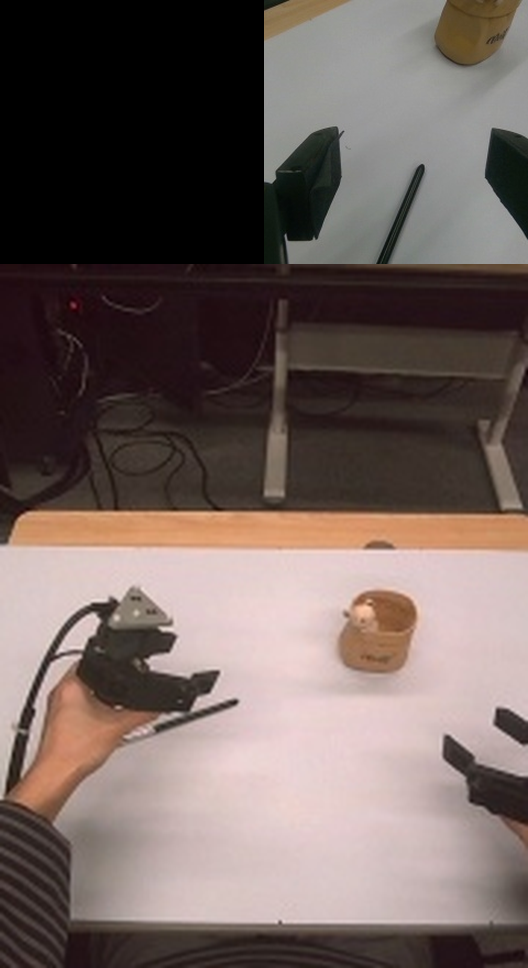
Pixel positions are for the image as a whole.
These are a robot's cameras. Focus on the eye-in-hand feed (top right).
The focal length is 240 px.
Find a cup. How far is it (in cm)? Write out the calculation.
Pixel: (473, 33)
Edge pixels: (436, 32), (507, 32)
Size in the image = 507 - 436 = 71 px
Physical size ~ 7.8 cm
Depth = focal length * physical size / size in the image = 240 * 7.8 / 71 = 26.4 cm
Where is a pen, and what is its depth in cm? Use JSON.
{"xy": [403, 215], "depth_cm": 18.6}
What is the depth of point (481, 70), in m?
0.28
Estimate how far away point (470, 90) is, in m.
0.26
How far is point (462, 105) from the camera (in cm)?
25.1
